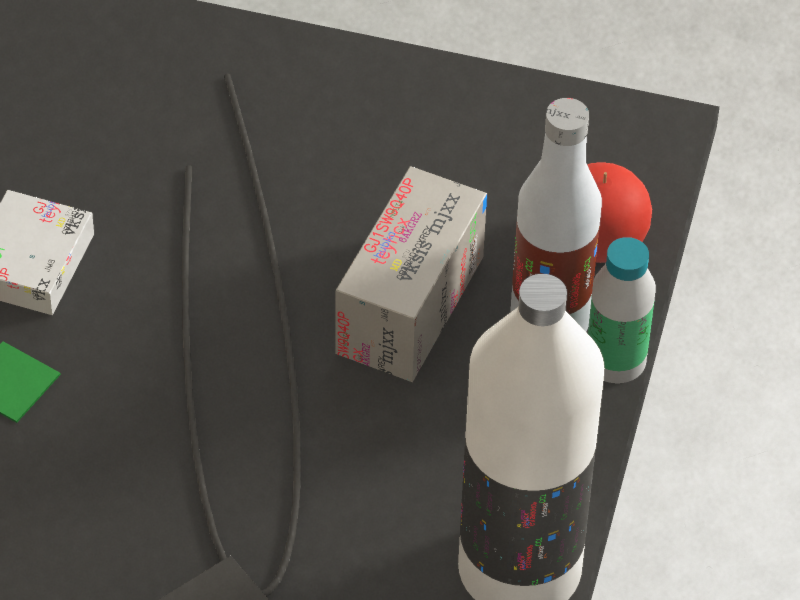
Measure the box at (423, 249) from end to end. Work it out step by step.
Physical span ≈ 15.3 cm
Endpoints: (359, 362), (460, 184)
Span in pixels = √((460 - 359)² + (362 - 184)²) = 205 px
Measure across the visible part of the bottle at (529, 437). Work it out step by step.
Physical span ≈ 8.6 cm
Endpoints: (465, 434), (595, 441)
Span in pixels = √((595 - 465)² + (441 - 434)²) = 130 px
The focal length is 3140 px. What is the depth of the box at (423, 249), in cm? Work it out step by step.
Depth = focal length × physical span / span in pixels = 3140 × 15.3 / 205 = 234.4 cm
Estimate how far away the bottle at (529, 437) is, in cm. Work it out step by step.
Depth = focal length × physical span / span in pixels = 3140 × 8.6 / 130 = 207.7 cm
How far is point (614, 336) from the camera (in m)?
2.288
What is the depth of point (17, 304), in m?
2.365
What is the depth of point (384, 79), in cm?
251.7
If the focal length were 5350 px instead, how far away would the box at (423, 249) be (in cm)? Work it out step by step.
Depth = focal length × physical span / span in pixels = 5350 × 15.3 / 205 = 399.3 cm
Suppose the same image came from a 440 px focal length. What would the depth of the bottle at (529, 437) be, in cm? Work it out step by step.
Depth = focal length × physical span / span in pixels = 440 × 8.6 / 130 = 29.1 cm
